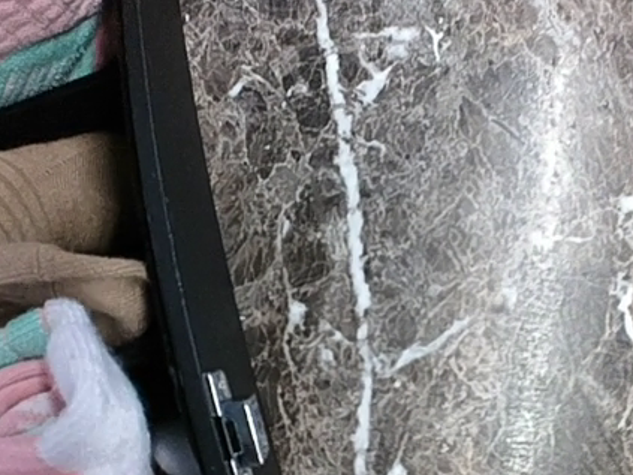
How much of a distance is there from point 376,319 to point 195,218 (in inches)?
3.07

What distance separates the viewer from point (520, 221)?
0.633 ft

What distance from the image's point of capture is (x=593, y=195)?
19.4 centimetres

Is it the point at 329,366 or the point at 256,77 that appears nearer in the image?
the point at 329,366

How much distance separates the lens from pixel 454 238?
0.192m

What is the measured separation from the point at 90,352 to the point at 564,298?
17.1cm

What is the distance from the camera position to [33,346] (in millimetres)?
110

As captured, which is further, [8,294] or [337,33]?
[337,33]

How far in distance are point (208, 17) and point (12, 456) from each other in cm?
19.1

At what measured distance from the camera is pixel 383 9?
212mm

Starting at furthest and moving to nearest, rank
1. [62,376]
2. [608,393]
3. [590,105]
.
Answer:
[590,105]
[608,393]
[62,376]

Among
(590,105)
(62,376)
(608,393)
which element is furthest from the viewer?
(590,105)

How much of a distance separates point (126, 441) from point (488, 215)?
6.05 inches

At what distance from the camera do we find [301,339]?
18.7 centimetres

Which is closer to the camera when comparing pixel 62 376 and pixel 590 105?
pixel 62 376

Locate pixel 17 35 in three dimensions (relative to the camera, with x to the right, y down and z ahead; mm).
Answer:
(-88, -60, 126)

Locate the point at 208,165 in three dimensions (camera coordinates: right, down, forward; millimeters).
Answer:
(-43, -29, 200)

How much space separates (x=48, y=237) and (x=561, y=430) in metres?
0.199

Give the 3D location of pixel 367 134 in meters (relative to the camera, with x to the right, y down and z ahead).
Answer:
(0.020, -0.041, 0.201)

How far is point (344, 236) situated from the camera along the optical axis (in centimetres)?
19.3

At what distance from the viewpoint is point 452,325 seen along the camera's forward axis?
186 millimetres

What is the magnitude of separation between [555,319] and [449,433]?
0.202ft

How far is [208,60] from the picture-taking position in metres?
0.209
